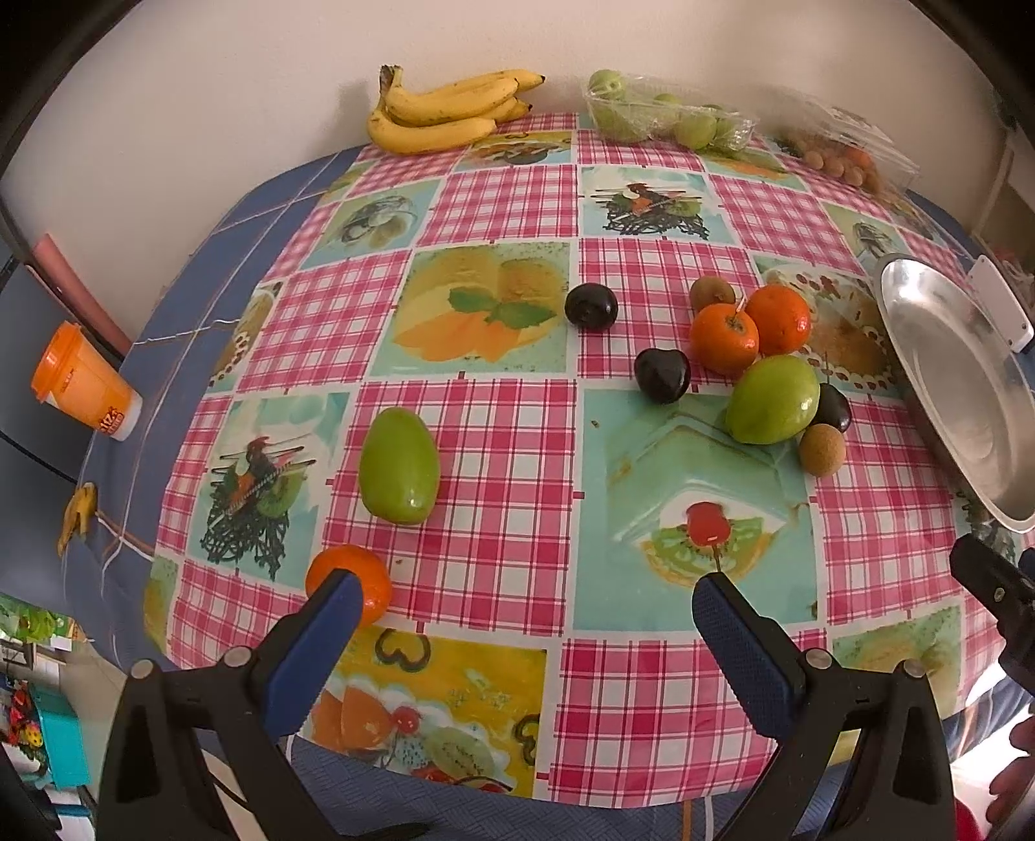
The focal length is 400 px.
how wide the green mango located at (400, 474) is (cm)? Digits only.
3.6
